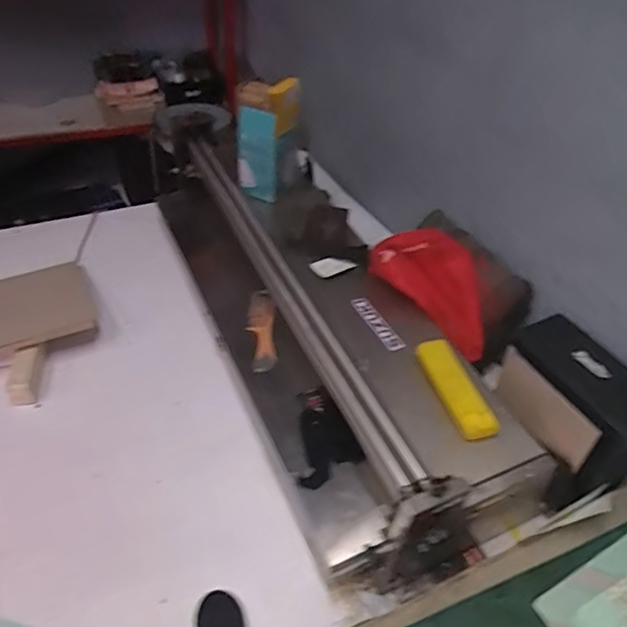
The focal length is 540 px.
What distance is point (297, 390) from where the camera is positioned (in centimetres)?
95.1

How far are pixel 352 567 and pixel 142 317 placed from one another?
70.6 centimetres

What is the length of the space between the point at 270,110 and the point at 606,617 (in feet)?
3.36

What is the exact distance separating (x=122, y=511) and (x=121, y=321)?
1.451 feet

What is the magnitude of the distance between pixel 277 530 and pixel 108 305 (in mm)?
639

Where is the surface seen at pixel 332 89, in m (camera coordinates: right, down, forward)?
(0.047, -0.549, 1.317)

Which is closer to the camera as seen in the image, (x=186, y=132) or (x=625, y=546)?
(x=625, y=546)

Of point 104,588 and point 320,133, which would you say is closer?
point 104,588

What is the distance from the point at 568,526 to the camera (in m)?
0.81

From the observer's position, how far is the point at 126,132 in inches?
80.54

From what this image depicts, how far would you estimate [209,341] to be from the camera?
3.650 ft

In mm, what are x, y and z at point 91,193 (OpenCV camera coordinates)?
(-973, -526, 2361)

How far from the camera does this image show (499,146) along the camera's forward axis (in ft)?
5.09

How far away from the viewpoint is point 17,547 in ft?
2.76

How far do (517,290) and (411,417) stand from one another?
28.9cm

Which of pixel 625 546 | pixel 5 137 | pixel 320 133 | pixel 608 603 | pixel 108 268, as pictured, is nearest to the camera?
pixel 608 603

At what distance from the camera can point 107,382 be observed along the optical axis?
3.612 feet

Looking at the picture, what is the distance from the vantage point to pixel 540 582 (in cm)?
77.3

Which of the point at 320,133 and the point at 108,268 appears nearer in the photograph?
the point at 108,268

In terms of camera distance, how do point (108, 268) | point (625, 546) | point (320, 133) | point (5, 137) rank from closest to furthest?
point (625, 546) → point (108, 268) → point (320, 133) → point (5, 137)

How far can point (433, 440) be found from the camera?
827mm

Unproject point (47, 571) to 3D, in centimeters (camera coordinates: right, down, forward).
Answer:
(-41.3, 40.2, 83.8)

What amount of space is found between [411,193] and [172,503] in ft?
3.79
